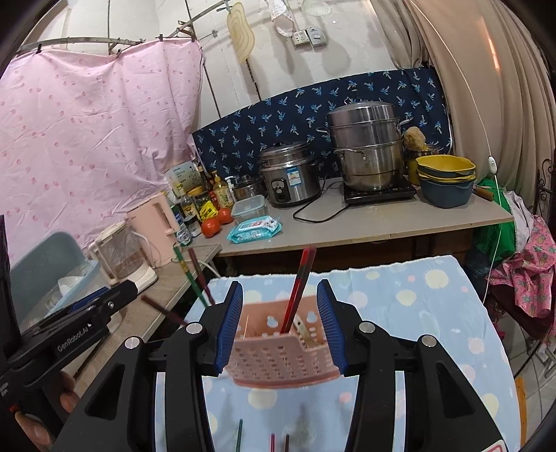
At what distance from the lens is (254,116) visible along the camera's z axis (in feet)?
3.414

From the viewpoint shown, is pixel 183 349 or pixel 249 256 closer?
pixel 183 349

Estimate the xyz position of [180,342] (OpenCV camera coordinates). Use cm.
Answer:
(-3.6, 3.9, 6.5)

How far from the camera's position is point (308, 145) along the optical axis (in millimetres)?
887

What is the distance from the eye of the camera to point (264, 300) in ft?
1.621

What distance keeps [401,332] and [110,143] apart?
1.154m

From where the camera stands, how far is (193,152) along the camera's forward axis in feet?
4.041

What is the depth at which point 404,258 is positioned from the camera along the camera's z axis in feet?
2.300

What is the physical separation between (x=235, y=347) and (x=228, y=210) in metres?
0.800

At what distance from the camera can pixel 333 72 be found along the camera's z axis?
0.904 m

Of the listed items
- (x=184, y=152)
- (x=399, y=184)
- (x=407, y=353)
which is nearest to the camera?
(x=407, y=353)

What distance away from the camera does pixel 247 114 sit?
1.040 m

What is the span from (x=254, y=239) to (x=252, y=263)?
0.421 feet

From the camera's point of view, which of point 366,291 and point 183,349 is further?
point 366,291

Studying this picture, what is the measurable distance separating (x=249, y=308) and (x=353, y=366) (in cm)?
25.4

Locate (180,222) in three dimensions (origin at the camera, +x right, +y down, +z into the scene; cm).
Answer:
(-43.4, -5.1, 87.6)

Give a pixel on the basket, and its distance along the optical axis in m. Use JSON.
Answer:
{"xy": [278, 358], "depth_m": 0.250}

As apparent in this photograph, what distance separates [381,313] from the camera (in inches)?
14.46
